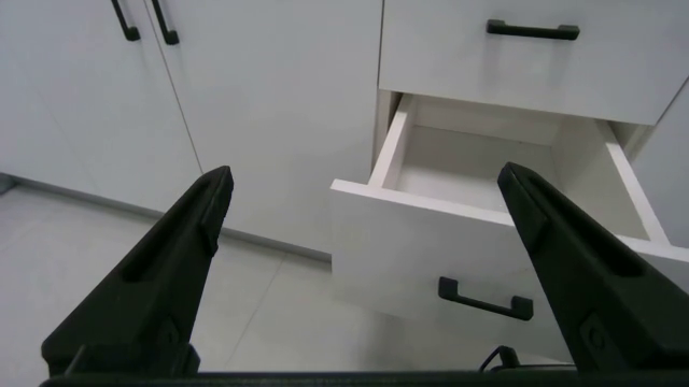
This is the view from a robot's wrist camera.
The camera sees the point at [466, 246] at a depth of 356 millimeters.
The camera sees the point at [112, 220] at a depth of 1027 millimeters.
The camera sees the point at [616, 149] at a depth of 485 millimeters.
